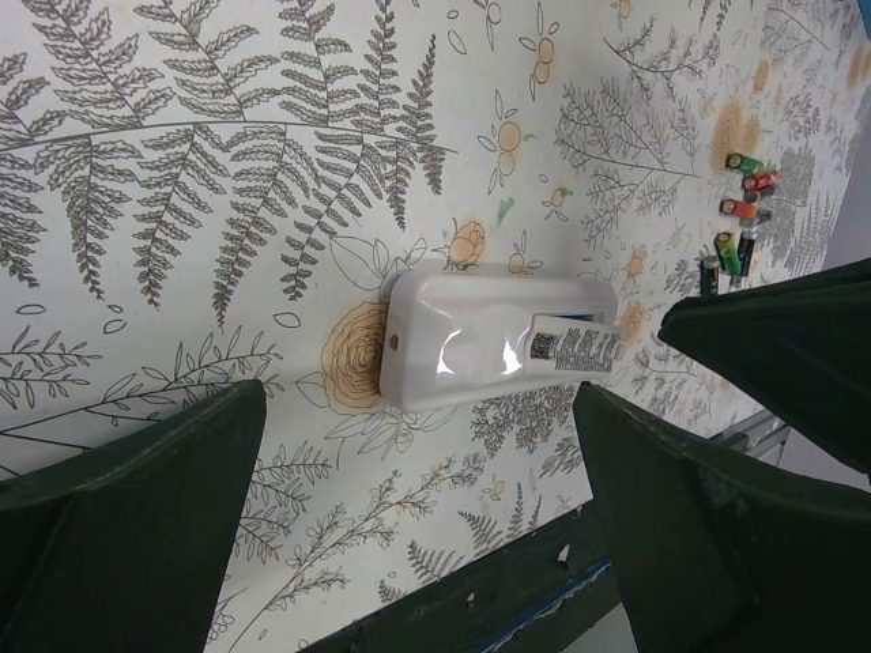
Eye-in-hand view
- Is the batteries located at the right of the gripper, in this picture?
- yes
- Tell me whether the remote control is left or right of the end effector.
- right
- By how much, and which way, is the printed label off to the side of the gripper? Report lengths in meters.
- right by 0.062 metres
